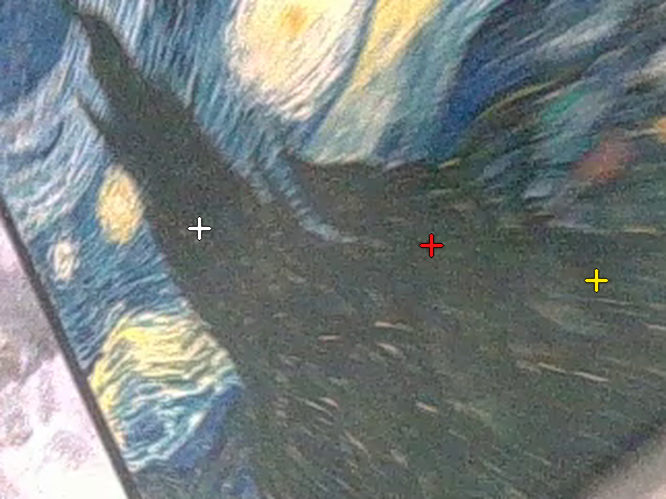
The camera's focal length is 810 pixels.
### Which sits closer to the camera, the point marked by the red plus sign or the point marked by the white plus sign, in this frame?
point marked by the red plus sign

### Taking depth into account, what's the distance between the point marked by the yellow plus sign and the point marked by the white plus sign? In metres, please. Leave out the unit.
0.078

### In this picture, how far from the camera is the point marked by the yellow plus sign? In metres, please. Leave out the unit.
0.103

